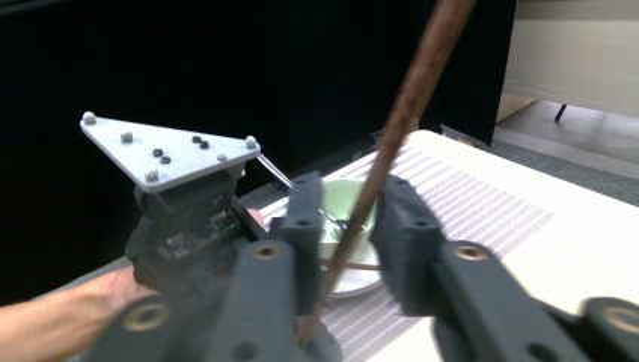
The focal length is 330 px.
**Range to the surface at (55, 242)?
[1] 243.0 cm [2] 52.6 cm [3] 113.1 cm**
[3] 113.1 cm

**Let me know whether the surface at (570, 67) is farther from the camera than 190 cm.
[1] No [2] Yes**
[1] No

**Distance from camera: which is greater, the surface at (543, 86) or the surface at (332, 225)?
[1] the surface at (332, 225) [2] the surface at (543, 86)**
[2] the surface at (543, 86)

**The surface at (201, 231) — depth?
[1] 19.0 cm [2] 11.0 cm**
[1] 19.0 cm

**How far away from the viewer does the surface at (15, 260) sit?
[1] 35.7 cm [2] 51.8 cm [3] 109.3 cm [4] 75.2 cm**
[3] 109.3 cm

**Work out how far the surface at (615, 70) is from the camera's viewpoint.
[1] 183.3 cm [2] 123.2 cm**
[2] 123.2 cm

